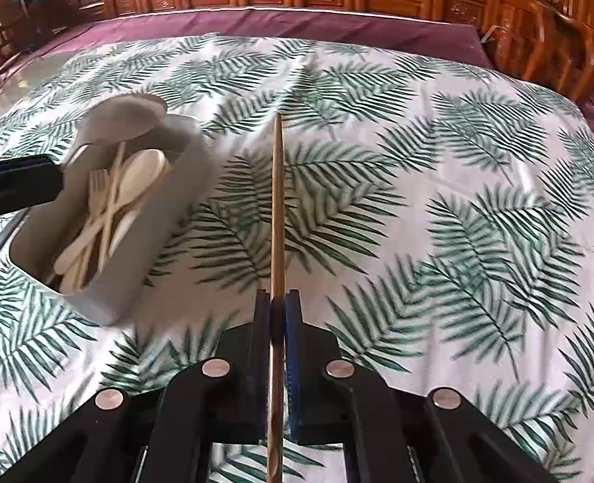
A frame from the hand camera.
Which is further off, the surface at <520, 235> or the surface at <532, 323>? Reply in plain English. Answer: The surface at <520, 235> is farther.
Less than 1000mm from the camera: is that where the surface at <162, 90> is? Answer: Yes.
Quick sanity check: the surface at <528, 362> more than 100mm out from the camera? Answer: Yes.
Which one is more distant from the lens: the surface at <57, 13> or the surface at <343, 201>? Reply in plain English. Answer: The surface at <57, 13> lies farther out.
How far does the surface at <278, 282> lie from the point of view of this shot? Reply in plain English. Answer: Estimated at 130mm.
